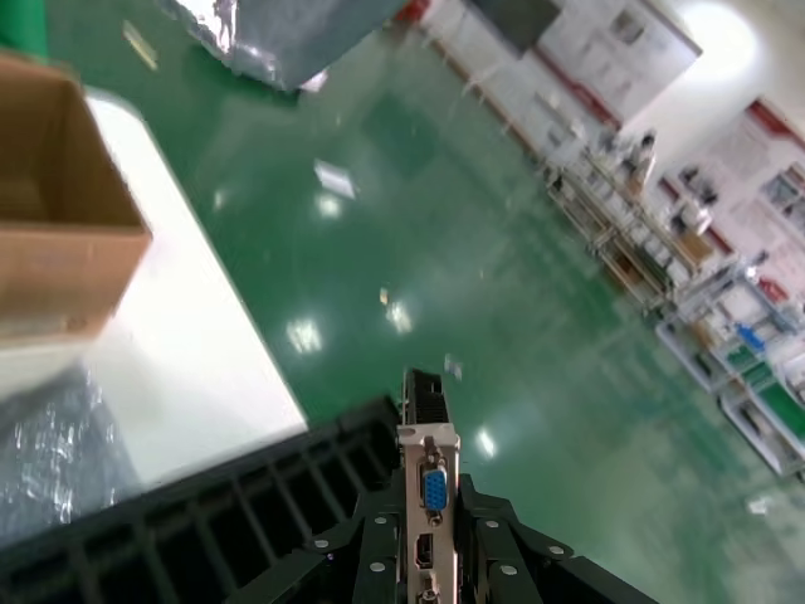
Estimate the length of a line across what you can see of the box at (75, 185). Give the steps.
Real span ≈ 27.4 cm
Opposite edges: (75, 83), (75, 336)
Span in pixels = 336 - 83 = 253 px
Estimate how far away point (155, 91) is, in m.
2.232
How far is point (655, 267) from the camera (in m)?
5.636
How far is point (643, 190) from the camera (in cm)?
590.0
